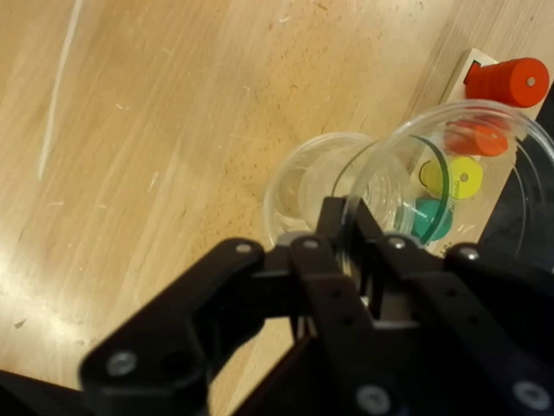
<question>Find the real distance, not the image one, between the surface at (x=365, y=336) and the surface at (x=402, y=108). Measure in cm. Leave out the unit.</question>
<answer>32.3</answer>
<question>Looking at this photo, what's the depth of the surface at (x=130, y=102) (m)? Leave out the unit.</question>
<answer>0.331</answer>
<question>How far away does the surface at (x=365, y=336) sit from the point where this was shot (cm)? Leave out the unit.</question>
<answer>8.5</answer>
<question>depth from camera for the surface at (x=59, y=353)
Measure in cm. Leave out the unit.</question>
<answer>35.4</answer>
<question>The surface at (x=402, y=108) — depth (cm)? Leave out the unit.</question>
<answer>37.3</answer>
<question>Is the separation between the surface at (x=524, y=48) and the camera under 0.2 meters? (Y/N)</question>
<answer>N</answer>
